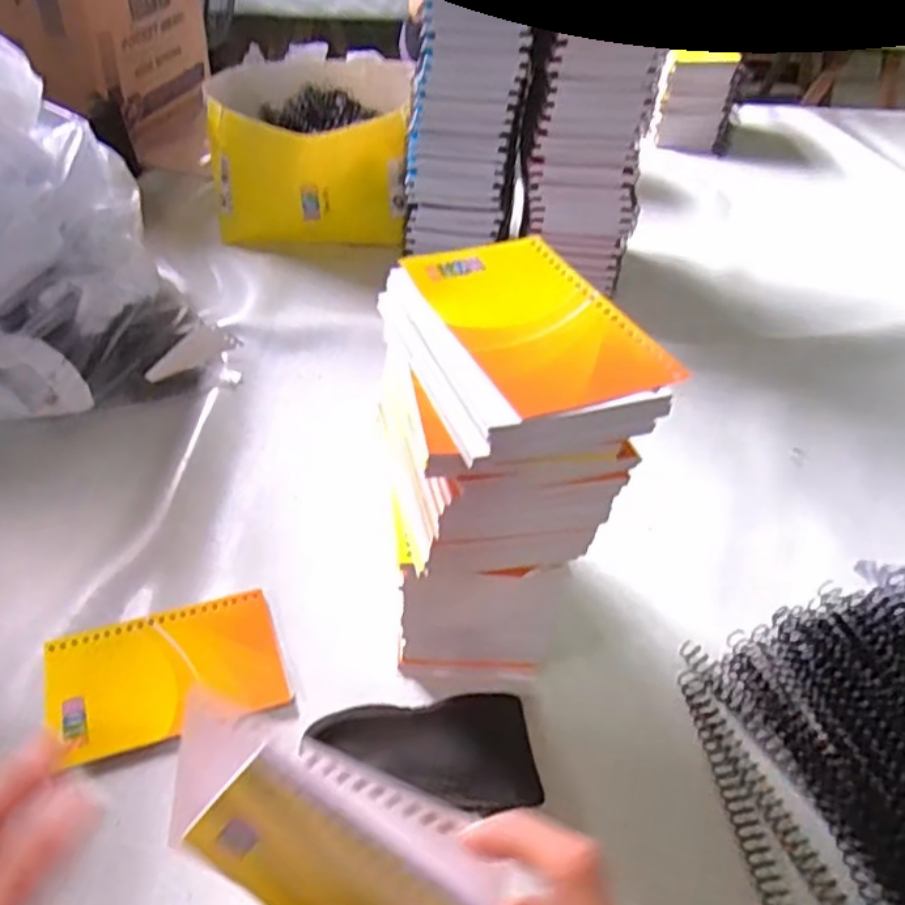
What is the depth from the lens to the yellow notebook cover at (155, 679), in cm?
42.7
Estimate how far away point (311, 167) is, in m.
0.75
